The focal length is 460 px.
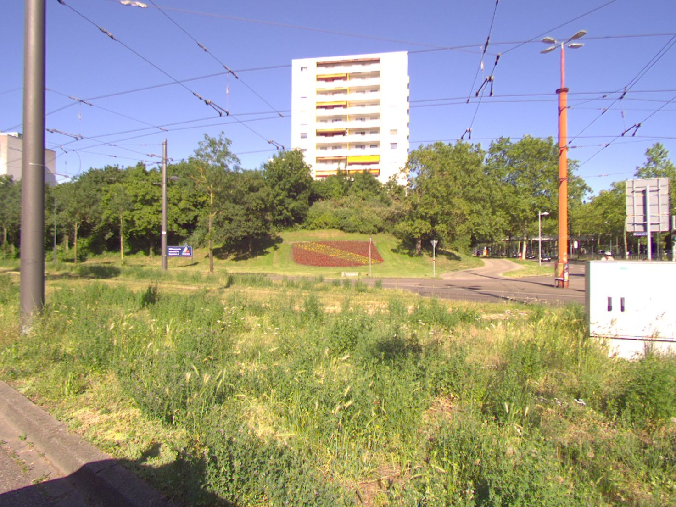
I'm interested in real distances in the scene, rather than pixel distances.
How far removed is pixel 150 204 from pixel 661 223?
50.2 metres

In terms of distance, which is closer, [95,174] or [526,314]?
[526,314]

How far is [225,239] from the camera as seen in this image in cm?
5273

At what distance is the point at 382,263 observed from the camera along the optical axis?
44.7 m

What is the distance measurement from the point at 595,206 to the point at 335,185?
46.8 meters

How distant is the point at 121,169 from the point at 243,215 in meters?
31.0

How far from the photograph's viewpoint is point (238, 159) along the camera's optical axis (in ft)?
81.1

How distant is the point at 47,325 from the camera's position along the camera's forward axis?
7.06 metres

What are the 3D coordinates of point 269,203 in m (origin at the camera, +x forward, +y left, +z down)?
(46.56, 7.06, -4.99)

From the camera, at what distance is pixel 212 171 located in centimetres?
2405

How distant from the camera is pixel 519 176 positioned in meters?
72.1

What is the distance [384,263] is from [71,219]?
28.1m

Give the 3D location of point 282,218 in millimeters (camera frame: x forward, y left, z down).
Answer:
(52794, 6547, -4000)

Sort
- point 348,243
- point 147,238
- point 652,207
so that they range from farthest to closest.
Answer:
point 147,238 → point 348,243 → point 652,207

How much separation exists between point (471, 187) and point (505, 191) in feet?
16.9

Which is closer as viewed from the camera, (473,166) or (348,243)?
(348,243)

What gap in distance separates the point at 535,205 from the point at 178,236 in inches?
2004

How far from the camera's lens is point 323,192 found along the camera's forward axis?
5841cm

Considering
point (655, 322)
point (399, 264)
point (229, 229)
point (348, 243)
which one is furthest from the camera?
point (348, 243)

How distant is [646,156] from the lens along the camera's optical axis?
183ft

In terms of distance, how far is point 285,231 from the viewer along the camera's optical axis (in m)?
54.2

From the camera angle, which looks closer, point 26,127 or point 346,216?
point 26,127

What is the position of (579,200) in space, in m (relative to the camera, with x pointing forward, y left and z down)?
(72.39, -37.29, -7.96)
